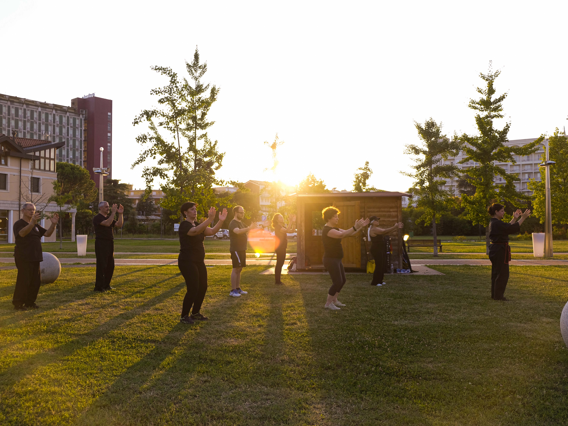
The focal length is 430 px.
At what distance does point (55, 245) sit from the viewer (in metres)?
35.0

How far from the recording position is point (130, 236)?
6661cm

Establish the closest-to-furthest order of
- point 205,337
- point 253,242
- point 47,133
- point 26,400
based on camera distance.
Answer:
point 26,400
point 205,337
point 253,242
point 47,133

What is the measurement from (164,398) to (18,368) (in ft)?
6.37

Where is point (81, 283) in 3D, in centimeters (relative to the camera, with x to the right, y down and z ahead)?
(-550, 191, 1138)

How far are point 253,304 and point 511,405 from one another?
538 centimetres

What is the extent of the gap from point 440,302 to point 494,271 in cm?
136

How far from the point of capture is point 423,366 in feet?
15.9

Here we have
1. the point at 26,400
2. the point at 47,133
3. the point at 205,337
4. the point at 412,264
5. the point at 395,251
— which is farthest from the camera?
the point at 47,133

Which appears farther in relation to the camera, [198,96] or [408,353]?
[198,96]

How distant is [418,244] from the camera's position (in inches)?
1077

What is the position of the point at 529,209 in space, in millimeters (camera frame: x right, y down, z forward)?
(5083, -71, 9009)

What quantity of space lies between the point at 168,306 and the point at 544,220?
32.0 metres

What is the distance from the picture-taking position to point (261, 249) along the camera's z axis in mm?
30025

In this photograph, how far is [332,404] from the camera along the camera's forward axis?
3.86m

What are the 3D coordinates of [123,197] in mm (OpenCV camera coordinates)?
(-29687, -2838, 77874)

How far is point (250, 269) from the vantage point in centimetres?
1568

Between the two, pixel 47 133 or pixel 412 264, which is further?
pixel 47 133

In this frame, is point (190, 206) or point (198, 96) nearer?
point (190, 206)

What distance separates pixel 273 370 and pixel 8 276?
11.7 meters

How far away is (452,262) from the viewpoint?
18958 mm

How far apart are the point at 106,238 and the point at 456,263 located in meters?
14.4

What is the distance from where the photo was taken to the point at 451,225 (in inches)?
2352
